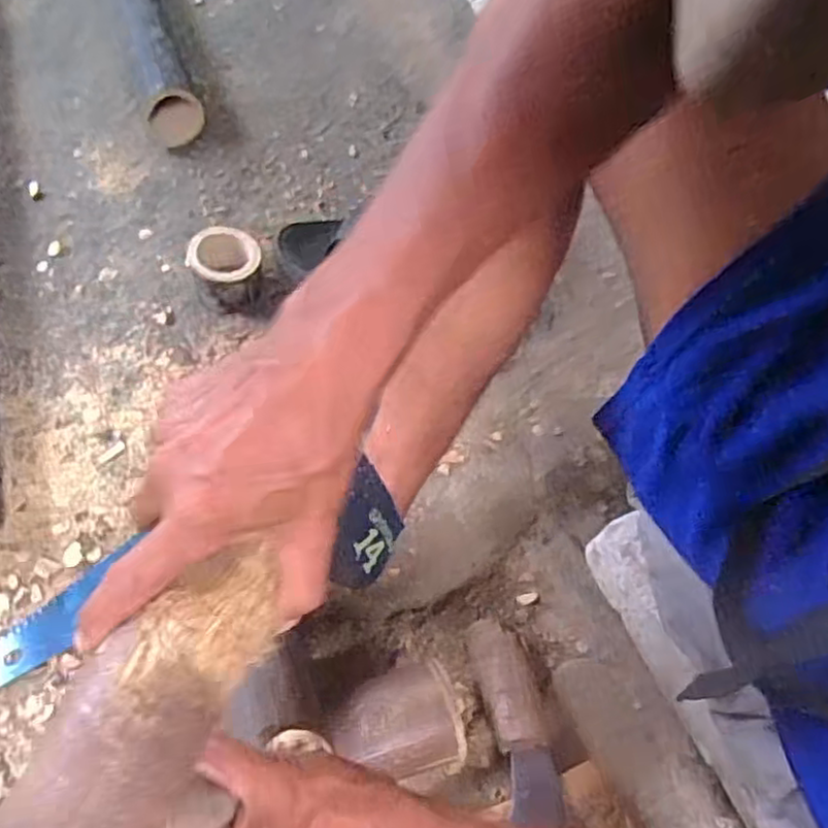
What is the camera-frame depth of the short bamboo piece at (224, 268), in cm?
76.3
